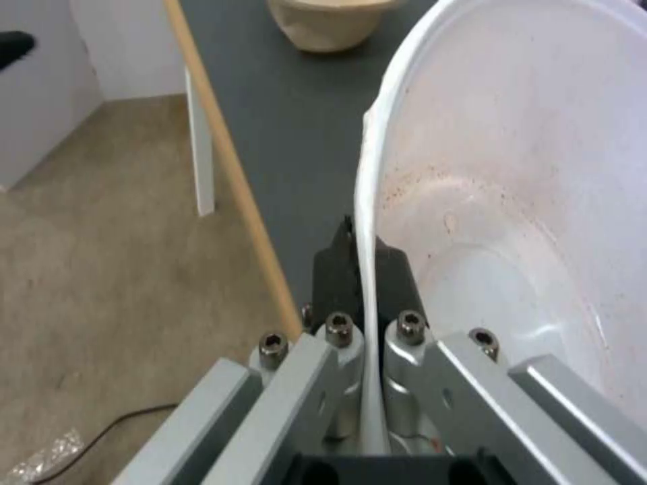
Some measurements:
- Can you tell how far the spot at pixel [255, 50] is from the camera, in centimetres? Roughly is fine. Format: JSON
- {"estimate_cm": 38}
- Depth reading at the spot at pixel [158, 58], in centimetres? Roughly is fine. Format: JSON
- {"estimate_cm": 122}
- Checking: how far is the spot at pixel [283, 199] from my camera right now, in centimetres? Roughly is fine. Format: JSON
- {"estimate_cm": 31}
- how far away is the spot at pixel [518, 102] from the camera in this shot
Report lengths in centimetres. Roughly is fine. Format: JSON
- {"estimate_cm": 18}
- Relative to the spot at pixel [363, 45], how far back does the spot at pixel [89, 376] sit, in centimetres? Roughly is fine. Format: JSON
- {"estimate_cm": 45}
